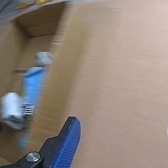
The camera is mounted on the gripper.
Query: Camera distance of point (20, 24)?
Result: Close to 36.0 centimetres.
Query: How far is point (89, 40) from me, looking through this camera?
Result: 29.5 centimetres or so.
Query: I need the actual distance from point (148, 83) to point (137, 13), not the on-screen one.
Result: Close to 12.0 centimetres.
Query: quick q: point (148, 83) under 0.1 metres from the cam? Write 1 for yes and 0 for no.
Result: 0
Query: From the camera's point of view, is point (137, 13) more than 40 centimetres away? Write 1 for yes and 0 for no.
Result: 0
